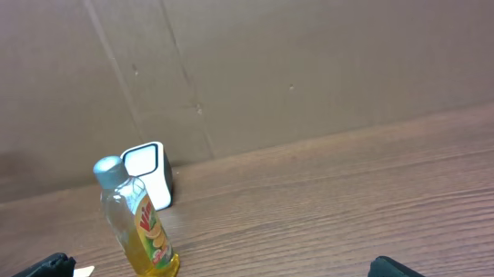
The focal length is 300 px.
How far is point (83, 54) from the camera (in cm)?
59.0
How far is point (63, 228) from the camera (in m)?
0.56
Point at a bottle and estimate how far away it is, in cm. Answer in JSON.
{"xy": [131, 214], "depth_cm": 31.5}
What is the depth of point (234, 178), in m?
0.55
